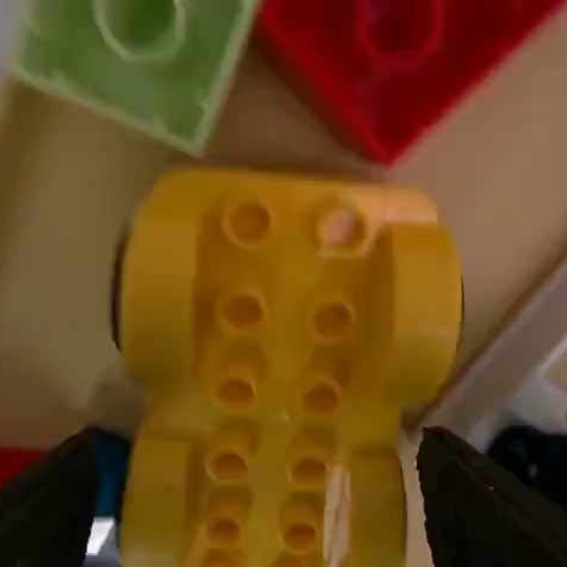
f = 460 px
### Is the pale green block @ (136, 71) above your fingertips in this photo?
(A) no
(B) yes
(B)

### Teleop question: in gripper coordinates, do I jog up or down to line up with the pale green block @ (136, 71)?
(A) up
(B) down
(A)

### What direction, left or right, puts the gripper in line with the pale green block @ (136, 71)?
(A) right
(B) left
(B)

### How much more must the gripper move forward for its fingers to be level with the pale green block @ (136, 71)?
1.0 cm.

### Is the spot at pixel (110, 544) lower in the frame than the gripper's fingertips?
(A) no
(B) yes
(B)

